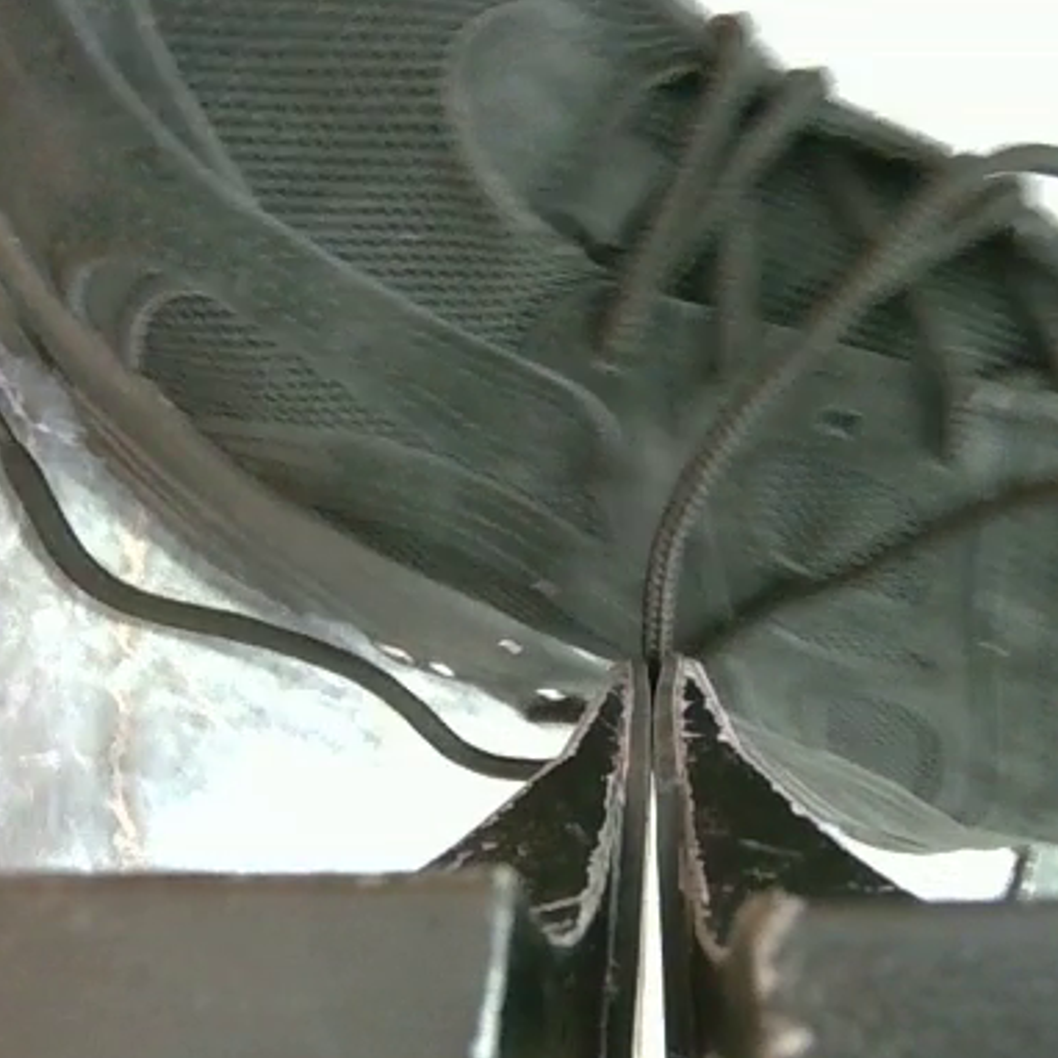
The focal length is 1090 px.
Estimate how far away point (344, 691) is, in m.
0.19
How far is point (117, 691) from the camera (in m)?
0.17
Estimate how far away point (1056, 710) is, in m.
0.17
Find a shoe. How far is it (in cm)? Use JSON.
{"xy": [402, 228], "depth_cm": 12.7}
